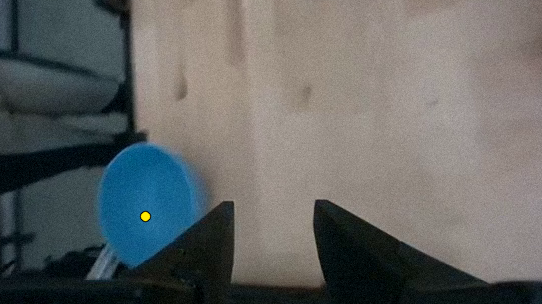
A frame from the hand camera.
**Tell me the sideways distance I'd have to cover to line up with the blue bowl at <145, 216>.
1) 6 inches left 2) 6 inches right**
1) 6 inches left

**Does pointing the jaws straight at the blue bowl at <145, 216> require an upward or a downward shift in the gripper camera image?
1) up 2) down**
2) down

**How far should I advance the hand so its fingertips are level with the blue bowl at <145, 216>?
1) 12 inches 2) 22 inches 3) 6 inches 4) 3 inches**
1) 12 inches

